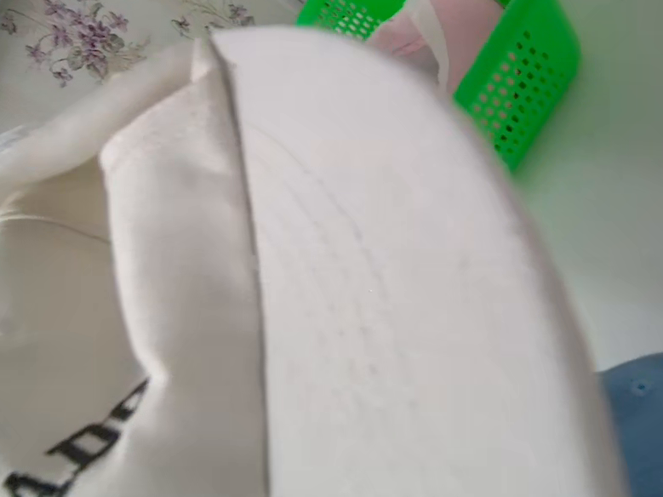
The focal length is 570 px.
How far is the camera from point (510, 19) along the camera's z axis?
0.33 metres

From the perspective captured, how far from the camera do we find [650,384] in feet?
0.64

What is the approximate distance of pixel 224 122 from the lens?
0.358 feet

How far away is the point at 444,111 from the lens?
0.07 meters

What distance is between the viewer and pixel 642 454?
175 mm

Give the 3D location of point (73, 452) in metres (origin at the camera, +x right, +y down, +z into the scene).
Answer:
(-0.050, 0.037, 0.113)

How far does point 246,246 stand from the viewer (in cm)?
10.5

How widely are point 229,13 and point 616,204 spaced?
63.1cm

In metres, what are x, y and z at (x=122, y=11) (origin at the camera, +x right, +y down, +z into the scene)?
(-0.270, -0.288, 0.746)

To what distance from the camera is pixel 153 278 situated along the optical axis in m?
0.11

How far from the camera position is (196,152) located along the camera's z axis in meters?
0.11

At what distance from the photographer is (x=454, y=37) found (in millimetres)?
485

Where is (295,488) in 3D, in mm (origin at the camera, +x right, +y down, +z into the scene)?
(-5, 35, 91)

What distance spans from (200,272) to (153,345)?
0.01m

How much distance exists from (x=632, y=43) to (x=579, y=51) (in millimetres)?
33
